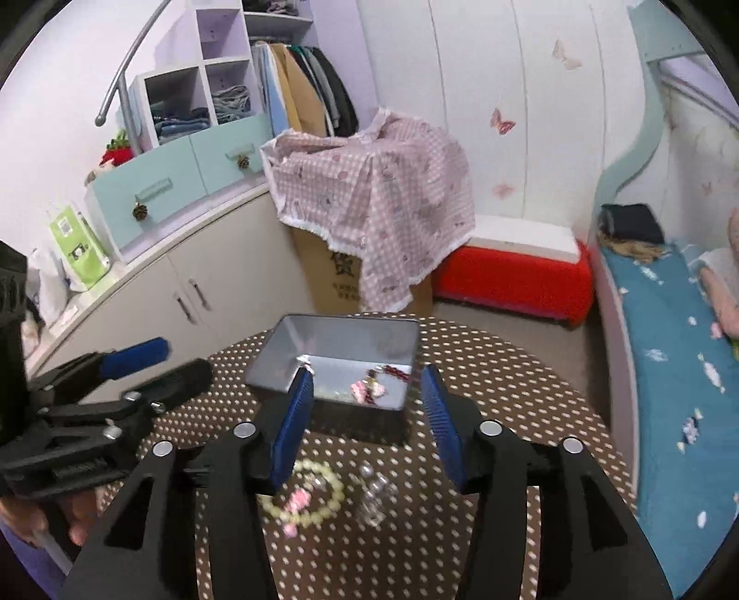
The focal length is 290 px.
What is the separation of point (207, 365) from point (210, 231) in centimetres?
84.2

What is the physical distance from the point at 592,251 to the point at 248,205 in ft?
4.971

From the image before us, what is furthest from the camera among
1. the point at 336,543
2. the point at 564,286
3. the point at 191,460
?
the point at 564,286

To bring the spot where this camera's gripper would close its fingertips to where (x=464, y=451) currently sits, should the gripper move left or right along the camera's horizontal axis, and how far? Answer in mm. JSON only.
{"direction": "right", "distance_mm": 27}

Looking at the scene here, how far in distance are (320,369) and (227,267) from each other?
2.446ft

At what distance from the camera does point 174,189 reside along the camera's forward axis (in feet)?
2.405

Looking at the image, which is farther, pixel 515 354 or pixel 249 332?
pixel 249 332

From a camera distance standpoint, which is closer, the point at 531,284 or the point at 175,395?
the point at 175,395

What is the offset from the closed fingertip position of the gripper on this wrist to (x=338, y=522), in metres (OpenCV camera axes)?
(-0.021, 0.136, 0.053)

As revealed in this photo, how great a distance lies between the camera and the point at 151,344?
16.8 centimetres

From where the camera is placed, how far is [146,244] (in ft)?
2.301

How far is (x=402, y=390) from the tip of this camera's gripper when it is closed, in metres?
0.157

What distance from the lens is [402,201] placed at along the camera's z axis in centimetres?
85.1

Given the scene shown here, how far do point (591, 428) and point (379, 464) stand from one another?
207 mm

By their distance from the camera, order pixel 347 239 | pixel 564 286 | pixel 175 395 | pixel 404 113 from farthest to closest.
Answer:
1. pixel 404 113
2. pixel 564 286
3. pixel 347 239
4. pixel 175 395

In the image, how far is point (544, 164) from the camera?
3.435ft

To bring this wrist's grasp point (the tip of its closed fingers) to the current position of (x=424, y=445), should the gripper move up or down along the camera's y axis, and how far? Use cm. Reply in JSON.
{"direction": "down", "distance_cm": 8.5}

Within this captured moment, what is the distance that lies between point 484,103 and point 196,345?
1581mm

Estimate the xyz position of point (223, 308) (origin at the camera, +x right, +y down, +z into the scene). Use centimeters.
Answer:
(-48.8, 0.1, 91.1)

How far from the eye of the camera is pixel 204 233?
2.596ft

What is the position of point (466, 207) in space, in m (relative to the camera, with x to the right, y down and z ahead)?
(0.468, -0.461, 1.192)

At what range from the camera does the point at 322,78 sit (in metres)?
1.021

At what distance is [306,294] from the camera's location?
1.292 metres

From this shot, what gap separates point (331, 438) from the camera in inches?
9.81

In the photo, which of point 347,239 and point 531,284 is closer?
point 347,239

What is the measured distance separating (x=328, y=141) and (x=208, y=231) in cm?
59.3

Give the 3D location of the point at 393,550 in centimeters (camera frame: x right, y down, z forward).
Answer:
(2.2, 18.4, 15.8)
